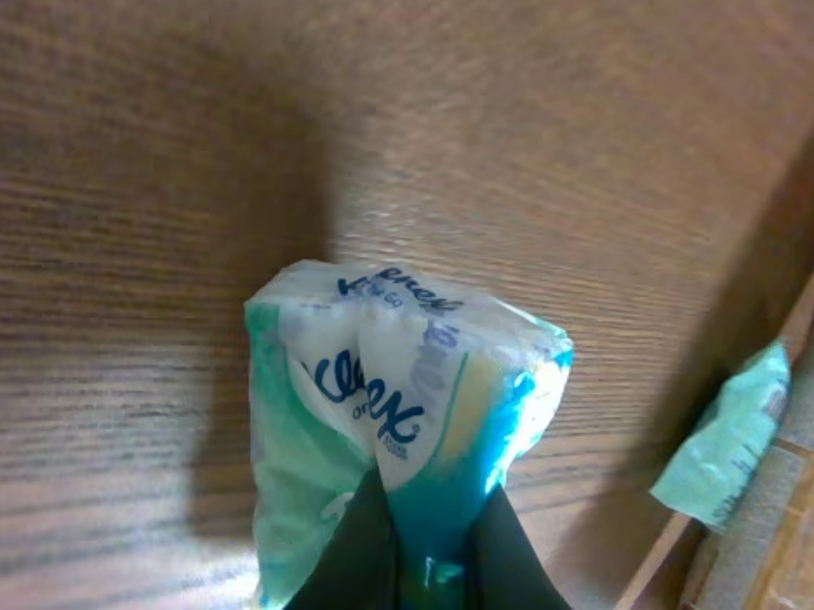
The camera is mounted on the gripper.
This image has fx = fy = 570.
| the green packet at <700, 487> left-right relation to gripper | Right. |
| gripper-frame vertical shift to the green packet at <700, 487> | 10.1 cm down. |
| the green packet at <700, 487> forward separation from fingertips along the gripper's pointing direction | 11.0 cm. |
